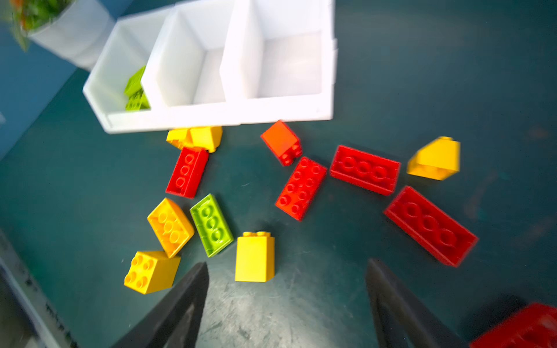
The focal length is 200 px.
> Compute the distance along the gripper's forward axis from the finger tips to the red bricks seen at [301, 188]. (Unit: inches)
4.9 inches
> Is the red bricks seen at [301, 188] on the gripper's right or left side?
right
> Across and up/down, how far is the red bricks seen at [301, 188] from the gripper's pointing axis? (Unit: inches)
1.1 inches right, 1.5 inches down
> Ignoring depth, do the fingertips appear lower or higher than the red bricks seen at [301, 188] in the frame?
lower
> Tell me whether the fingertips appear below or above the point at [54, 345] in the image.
above
